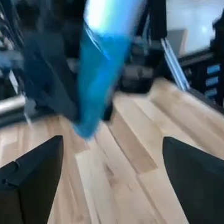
The left-right offset of the tube @ [103, 69] with respect to the end effector is 0.6 centimetres left.
In the gripper's forward direction, the gap from the tips to the tube @ [103, 69] measures 0.7 centimetres.
